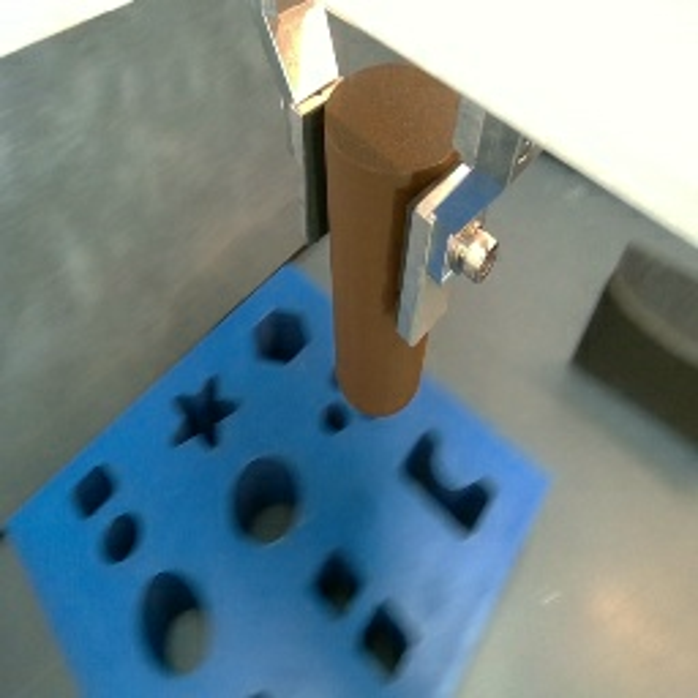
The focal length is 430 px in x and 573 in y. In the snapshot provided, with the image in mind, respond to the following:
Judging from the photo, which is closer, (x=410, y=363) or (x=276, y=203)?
(x=410, y=363)

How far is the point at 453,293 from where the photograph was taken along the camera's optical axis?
40.9 centimetres

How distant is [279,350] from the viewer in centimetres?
35.5

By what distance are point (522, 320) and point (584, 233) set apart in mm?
134

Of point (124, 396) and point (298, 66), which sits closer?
point (298, 66)

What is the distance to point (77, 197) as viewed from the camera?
0.32 metres

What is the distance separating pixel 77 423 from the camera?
1.065ft

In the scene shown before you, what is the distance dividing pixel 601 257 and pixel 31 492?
1.728 ft

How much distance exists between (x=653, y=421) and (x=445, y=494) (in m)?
0.20

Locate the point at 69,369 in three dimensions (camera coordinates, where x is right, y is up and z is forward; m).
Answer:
(-0.205, -0.010, 0.320)

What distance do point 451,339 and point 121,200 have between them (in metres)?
0.29

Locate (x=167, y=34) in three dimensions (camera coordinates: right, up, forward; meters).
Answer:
(-0.150, 0.207, 0.367)

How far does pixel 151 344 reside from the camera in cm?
35.3

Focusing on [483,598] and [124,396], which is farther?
[124,396]

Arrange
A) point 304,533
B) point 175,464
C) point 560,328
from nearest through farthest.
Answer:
1. point 304,533
2. point 175,464
3. point 560,328

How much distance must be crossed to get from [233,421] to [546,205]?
0.39m

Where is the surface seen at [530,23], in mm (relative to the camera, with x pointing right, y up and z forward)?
(29, 38, 65)

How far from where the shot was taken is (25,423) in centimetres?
30.5

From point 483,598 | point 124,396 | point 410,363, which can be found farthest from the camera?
point 124,396

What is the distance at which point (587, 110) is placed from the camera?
62 millimetres

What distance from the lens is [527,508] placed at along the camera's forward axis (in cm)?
24.7

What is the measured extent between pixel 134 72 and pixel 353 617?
1.161ft

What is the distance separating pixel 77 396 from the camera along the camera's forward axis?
1.063ft
